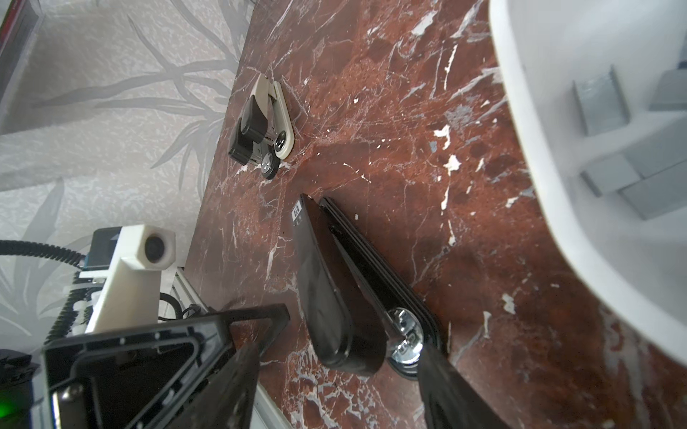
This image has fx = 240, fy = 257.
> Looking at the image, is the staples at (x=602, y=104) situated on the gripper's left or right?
I'm going with right.
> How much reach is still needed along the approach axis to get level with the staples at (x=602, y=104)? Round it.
About 5 centimeters, forward only.
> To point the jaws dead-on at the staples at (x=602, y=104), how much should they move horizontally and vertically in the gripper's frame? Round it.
You'd move 12 centimeters to the right and 8 centimeters up.
